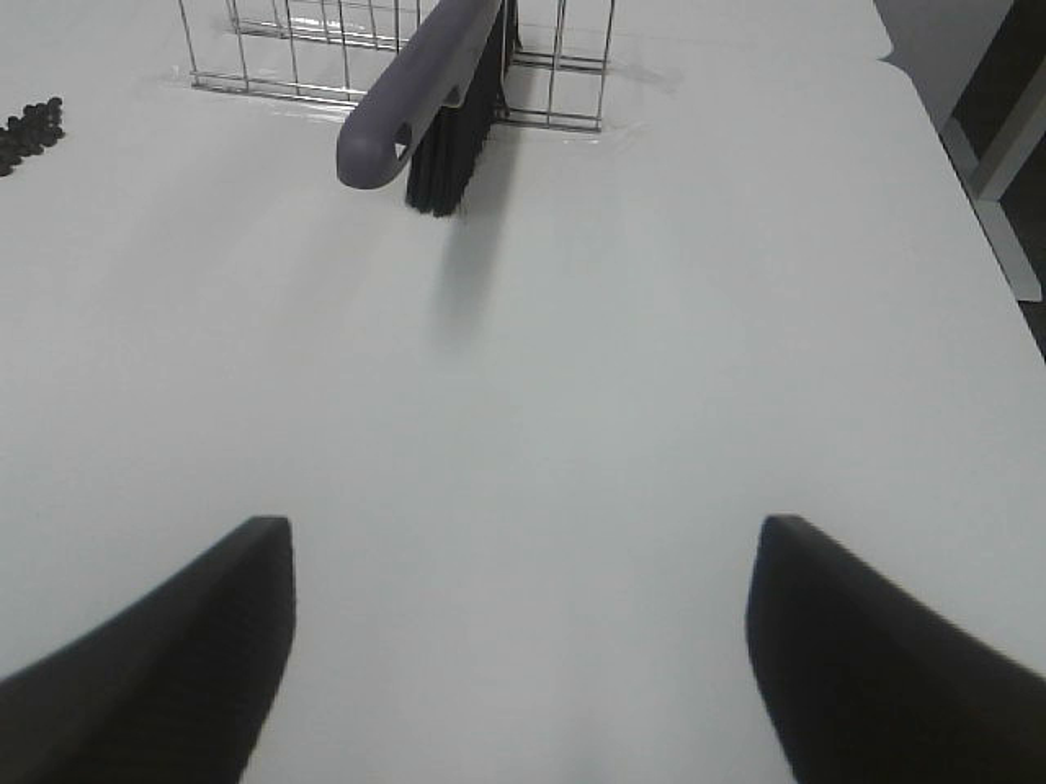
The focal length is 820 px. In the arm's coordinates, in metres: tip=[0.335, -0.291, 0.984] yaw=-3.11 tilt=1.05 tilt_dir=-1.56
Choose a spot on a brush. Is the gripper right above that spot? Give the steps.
Brush: pixel (429, 98)
Going straight down, the gripper lands: below the image
Offset right in the image ≈ -0.029 m
Offset up in the image ≈ 0.216 m
Image right, in the arm's axes = (cos(yaw), sin(yaw)) = (cos(-3.11), sin(-3.11)) = (-1.000, -0.032)
Image up, in the arm's axes = (-sin(yaw), cos(yaw)) = (0.032, -1.000)
Move = offset right · image right + offset up · image up = -0.029 · (-1.000, -0.032) + 0.216 · (0.032, -1.000) = (0.036, -0.215) m
Target = tip + move = (0.335, -0.291) + (0.036, -0.215) = (0.371, -0.506) m
Length of the move = √(0.036² + (-0.215)²) = 0.218 m
Lined up (within 0.02 m)? 0.218 ≥ 0.02, so no
